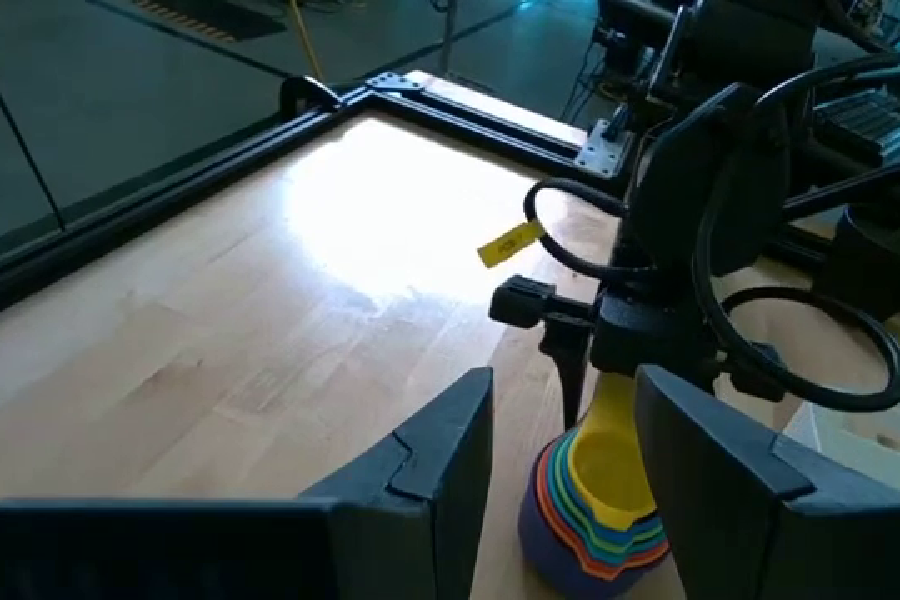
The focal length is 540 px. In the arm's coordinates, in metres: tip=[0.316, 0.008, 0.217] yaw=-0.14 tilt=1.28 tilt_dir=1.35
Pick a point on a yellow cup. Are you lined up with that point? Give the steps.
Yellow cup: at (610, 459)
Spot straight below the gripper: below the picture
Error right in the picture ≈ 0.070 m
Error up in the picture ≈ 0.091 m
Picture right, in the arm's axes = (cos(yaw), sin(yaw)) = (cos(-0.14), sin(-0.14)) = (0.990, -0.140)
Picture up, in the arm's axes = (-sin(yaw), cos(yaw)) = (0.140, 0.990)
Move = error right × picture right + error up × picture up = 0.070 × (0.990, -0.140) + 0.091 × (0.140, 0.990) = (0.082, 0.080) m
Goal = tip + move = (0.316, 0.008) + (0.082, 0.080) = (0.398, 0.088) m
Length of the move = √(0.082² + 0.080²) = 0.115 m
Lined up (within 0.02 m)? 0.115 ≥ 0.02, so no
